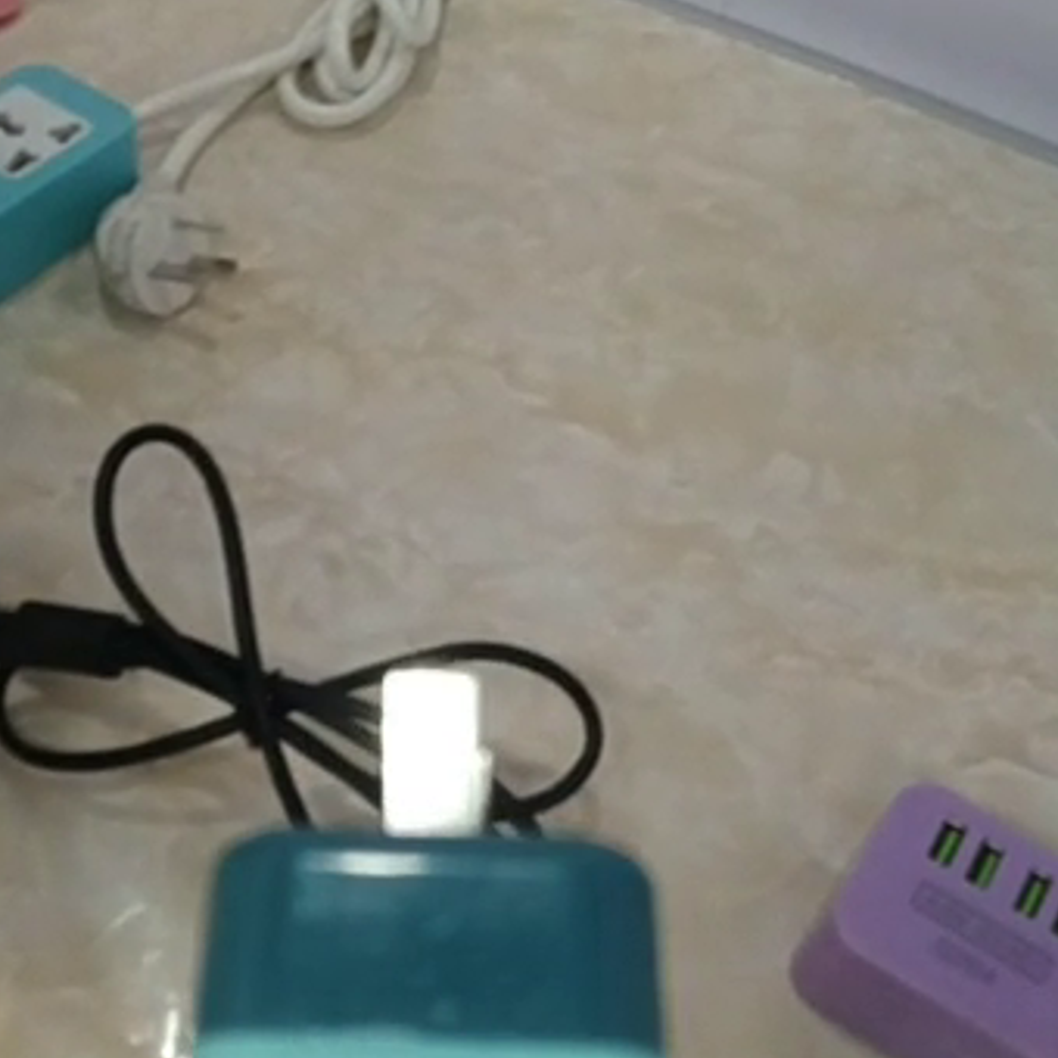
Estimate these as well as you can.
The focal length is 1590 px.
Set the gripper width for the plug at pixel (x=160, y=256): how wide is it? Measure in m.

About 0.03m.

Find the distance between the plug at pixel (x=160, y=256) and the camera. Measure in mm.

About 441mm.

